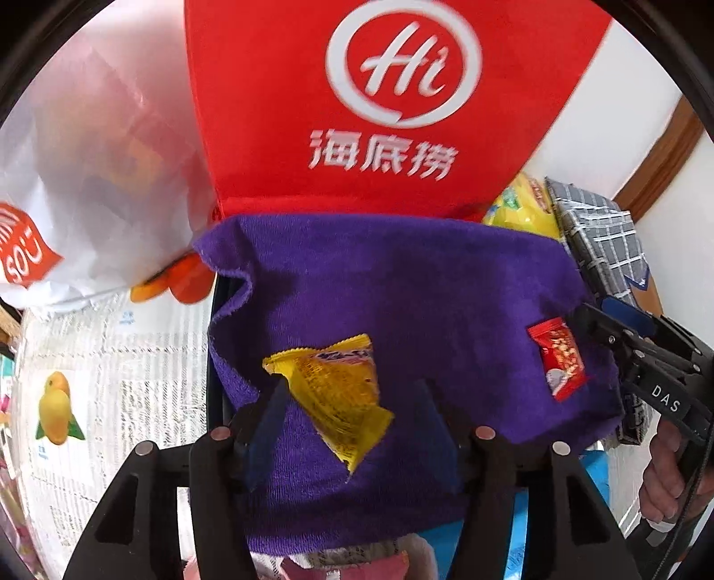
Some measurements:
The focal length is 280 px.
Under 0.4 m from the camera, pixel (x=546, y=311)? yes
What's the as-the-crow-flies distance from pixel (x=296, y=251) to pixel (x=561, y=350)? 0.237 m
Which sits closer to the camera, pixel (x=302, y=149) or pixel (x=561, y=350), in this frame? pixel (x=302, y=149)
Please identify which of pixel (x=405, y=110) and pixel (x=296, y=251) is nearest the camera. pixel (x=405, y=110)
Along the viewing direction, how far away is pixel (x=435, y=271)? 0.221 m
